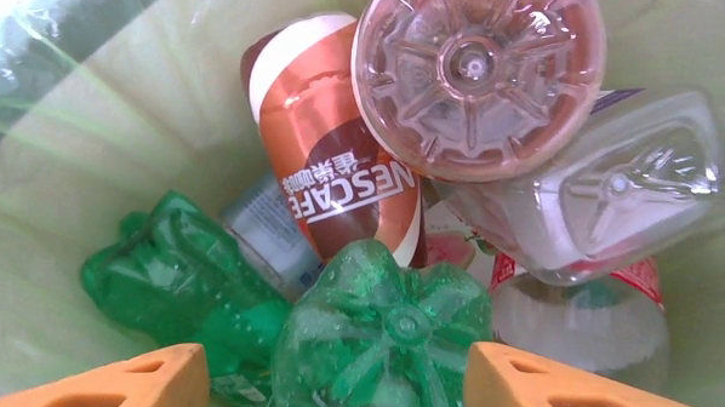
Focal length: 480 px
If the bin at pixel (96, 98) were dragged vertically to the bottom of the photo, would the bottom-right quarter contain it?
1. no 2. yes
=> 1
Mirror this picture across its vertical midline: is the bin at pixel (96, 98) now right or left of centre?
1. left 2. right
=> 2
